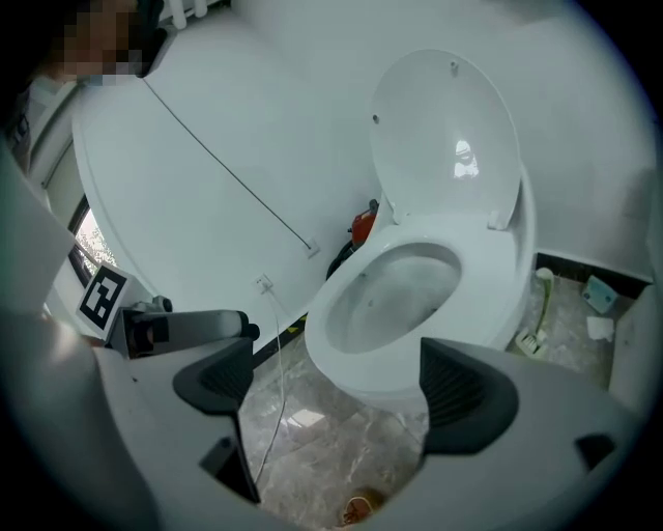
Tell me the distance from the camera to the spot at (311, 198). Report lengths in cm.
Roughly 82.5 cm.
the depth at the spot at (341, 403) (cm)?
Roughly 47.3 cm.
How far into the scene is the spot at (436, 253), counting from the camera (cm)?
Roughly 33.1 cm.
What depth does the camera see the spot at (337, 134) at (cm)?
Roughly 80.0 cm.
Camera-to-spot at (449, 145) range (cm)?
Roughly 22.7 cm.
